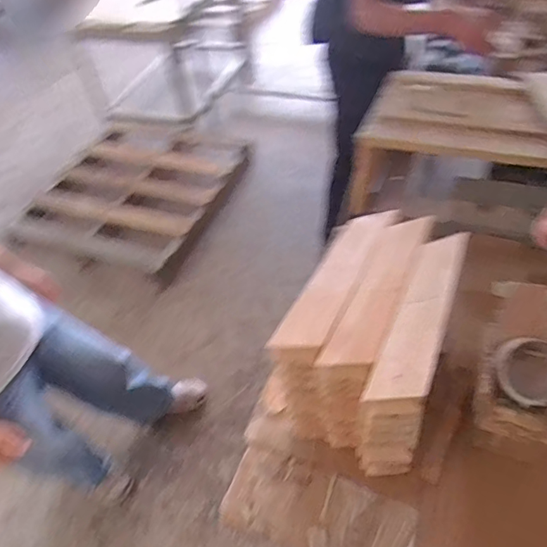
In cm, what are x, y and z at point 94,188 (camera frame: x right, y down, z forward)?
(-83.6, -39.5, 216.4)

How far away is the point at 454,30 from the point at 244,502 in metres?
1.072

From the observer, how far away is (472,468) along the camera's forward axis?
71.5cm

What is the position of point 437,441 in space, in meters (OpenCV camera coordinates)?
(0.260, 0.266, 0.733)

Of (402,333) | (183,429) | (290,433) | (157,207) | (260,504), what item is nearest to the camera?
(402,333)

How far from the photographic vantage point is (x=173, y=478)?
1356 mm

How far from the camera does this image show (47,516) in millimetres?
1302

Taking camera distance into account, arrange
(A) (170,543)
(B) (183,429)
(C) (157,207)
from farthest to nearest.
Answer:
(C) (157,207) → (B) (183,429) → (A) (170,543)

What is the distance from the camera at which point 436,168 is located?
0.958 meters

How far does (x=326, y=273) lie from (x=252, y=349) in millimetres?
1048

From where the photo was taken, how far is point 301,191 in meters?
2.066

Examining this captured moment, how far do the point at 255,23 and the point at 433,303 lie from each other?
235.3cm

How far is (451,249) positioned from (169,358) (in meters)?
1.267

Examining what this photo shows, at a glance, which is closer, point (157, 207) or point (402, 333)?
point (402, 333)

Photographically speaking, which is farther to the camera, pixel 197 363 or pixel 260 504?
pixel 197 363

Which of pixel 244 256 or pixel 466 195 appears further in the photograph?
pixel 244 256

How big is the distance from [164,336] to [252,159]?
1051mm

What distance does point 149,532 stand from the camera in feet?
4.211

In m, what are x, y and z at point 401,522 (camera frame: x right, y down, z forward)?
(0.190, 0.370, 0.687)

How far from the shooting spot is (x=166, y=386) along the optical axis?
58.52 inches

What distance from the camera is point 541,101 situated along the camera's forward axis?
2.814ft

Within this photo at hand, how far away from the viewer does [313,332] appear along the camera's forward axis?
583mm

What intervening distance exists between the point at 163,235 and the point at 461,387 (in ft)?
4.653
